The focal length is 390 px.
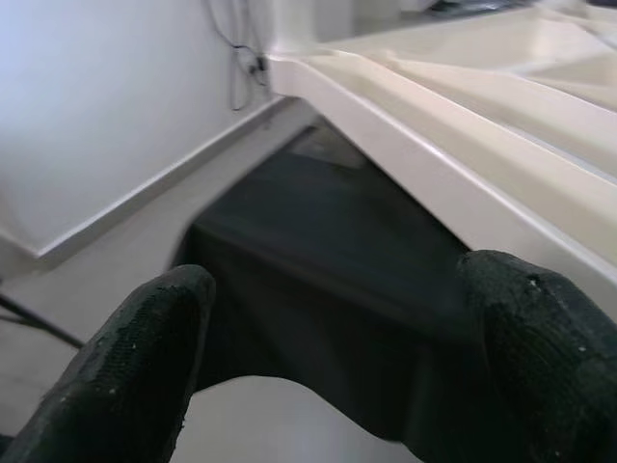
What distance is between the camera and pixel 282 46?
347 mm

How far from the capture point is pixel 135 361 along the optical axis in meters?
0.063

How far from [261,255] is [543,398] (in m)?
0.175

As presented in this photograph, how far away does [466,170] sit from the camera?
17.1cm

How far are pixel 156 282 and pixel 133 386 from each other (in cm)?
2.7

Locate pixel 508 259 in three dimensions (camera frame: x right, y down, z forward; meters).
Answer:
(0.043, 0.006, 0.086)

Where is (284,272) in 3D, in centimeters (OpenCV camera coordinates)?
(-1.5, 2.3, 21.8)

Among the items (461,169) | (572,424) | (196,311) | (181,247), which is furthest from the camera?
(181,247)

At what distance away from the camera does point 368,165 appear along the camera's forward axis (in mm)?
279

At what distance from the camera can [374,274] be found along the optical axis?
0.209 meters

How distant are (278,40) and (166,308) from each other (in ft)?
1.066

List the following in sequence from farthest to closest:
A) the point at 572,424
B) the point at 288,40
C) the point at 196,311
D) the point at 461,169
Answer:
the point at 288,40, the point at 461,169, the point at 196,311, the point at 572,424

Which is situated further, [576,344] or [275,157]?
[275,157]

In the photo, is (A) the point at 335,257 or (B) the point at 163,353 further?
(A) the point at 335,257

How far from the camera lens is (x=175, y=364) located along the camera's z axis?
0.074 meters

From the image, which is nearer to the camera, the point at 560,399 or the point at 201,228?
the point at 560,399

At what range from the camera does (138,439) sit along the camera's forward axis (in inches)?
2.41

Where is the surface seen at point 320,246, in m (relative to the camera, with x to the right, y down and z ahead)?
(0.005, 0.009, 0.228)

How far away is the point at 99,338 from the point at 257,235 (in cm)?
17.1

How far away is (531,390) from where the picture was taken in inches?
2.67

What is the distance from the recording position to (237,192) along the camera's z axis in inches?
10.61
